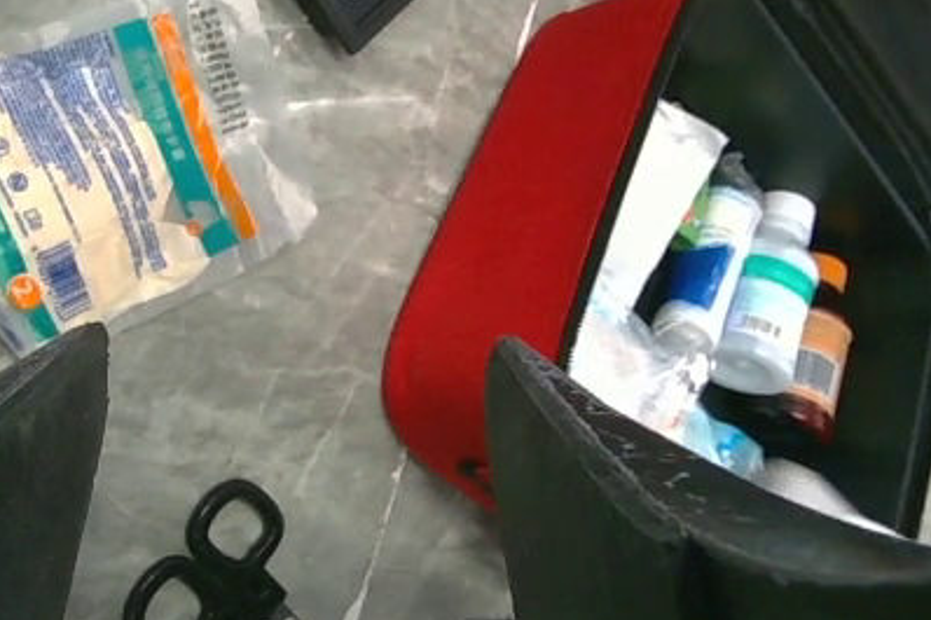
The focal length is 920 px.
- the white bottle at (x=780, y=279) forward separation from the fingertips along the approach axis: 18.6 centimetres.
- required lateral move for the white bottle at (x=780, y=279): Right.
